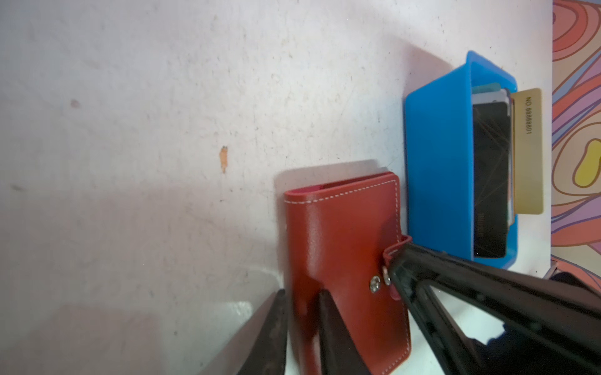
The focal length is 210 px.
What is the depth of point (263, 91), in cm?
9.1
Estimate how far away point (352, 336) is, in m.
0.105
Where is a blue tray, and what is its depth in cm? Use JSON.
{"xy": [436, 162], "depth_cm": 12.8}
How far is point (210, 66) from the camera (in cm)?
7.9
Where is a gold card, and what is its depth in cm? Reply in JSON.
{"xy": [528, 149], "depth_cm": 15.4}
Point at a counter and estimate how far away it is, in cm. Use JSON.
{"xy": [163, 130], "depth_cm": 7.2}
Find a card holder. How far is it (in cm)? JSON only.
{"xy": [341, 233], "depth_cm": 9.8}
